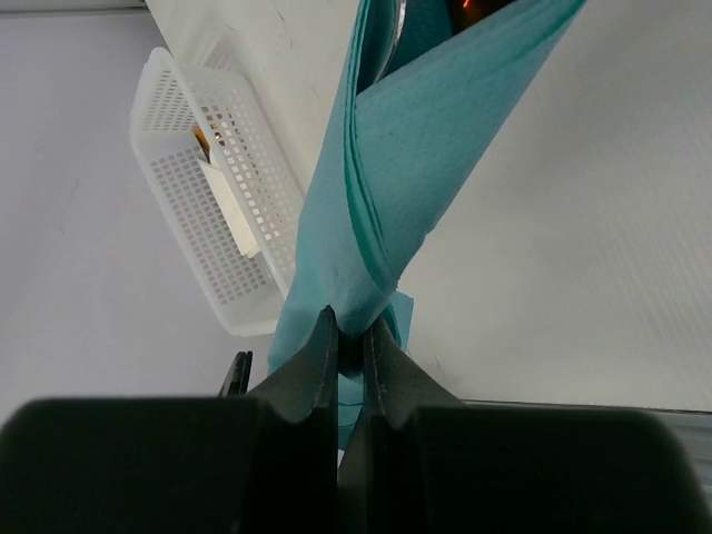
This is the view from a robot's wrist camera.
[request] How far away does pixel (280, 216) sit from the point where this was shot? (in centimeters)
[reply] 52.1 cm.
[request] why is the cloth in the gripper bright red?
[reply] it's teal, not red
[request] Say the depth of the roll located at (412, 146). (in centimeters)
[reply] 9.4 cm.
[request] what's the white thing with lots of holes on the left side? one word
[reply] basket
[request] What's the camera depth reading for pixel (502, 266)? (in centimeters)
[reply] 39.6 cm.
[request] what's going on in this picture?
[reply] a black gripper is holding a folded teal cloth with something shiny tucked in it, above a pale surface with a white plastic basket on it.
